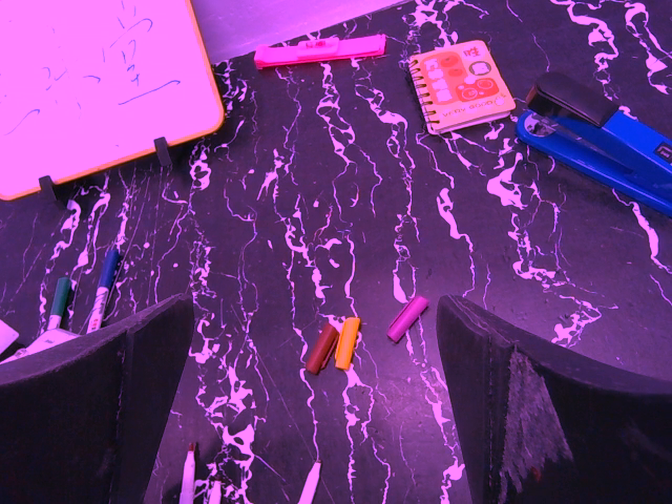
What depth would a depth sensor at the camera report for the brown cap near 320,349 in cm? 33.3 centimetres
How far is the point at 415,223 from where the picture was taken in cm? 37.0 centimetres
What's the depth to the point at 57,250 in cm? 46.6 centimetres
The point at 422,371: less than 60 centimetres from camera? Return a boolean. True
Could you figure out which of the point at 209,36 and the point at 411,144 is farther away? The point at 209,36
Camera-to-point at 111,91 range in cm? 45.4 centimetres
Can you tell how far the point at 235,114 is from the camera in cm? 48.7 centimetres
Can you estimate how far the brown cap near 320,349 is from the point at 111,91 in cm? 37.0 centimetres
